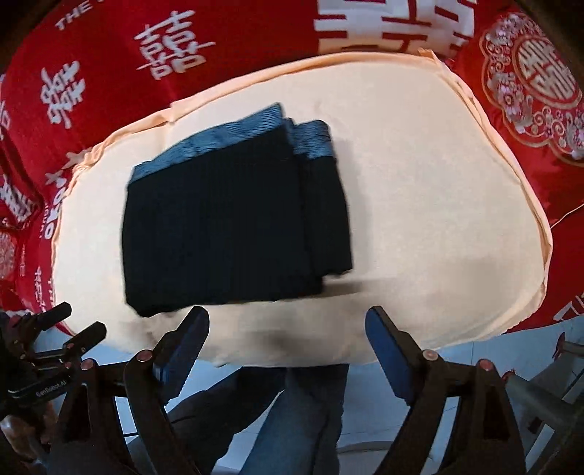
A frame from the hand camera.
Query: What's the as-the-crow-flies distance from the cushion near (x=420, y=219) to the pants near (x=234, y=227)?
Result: 20.3 cm
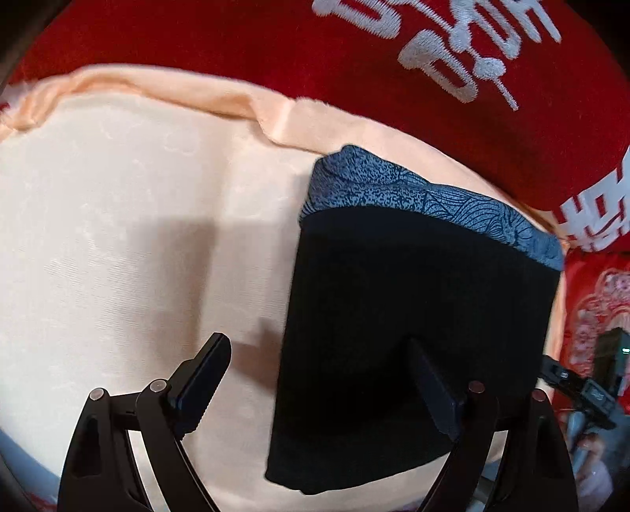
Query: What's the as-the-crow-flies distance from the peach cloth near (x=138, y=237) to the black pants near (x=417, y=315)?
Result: 17.9 cm
